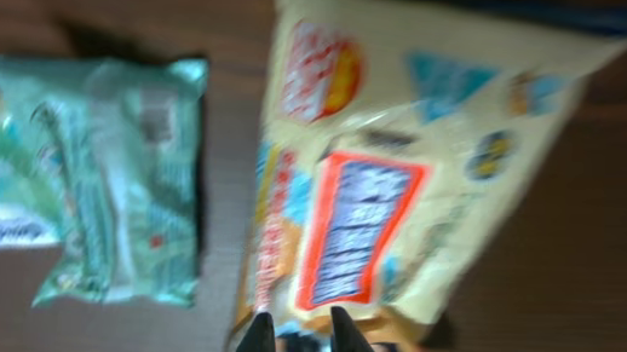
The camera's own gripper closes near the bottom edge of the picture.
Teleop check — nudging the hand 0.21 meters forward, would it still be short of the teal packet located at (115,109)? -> Nope.
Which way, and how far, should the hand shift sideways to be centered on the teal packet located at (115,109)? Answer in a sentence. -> The TCP must translate sideways to align with the teal packet located at (115,109), by 0.072 meters left.
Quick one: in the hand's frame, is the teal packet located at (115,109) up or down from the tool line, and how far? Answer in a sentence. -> Viewed through the wrist-mounted camera, the teal packet located at (115,109) is displaced vertically from the gripper's boresight by 0.039 meters up.
